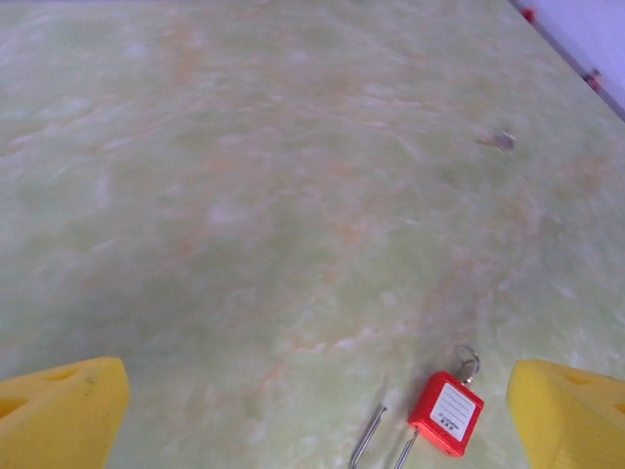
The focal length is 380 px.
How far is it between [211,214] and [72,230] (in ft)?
0.348

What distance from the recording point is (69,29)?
0.397 meters

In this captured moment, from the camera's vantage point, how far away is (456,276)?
363mm

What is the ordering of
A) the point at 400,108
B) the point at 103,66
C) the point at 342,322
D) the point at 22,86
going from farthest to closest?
the point at 400,108 > the point at 103,66 > the point at 22,86 > the point at 342,322

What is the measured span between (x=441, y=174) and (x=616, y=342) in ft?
0.776

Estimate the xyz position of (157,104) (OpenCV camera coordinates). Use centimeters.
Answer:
(-15.3, -12.8, 37.7)

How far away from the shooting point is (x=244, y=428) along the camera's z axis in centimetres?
25.8

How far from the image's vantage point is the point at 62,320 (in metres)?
0.263

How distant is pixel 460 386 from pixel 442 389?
15 millimetres

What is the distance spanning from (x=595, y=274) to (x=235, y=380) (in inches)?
15.31

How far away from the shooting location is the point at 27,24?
38.6 cm

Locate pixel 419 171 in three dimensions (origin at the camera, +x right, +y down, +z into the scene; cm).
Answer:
(11.7, -6.8, 41.9)

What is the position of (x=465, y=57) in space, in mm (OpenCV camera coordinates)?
(224, -259, 558)

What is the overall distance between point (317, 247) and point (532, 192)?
0.281 meters

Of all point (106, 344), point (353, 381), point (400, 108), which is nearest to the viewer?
point (106, 344)

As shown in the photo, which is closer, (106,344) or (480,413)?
(106,344)

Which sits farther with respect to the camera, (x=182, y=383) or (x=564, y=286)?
(x=564, y=286)

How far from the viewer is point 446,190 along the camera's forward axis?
0.415 metres

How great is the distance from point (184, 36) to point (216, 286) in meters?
0.305

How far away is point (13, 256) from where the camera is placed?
27.6 cm

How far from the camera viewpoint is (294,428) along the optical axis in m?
0.266

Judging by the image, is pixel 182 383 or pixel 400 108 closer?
pixel 182 383

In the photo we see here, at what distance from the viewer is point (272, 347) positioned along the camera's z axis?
289mm
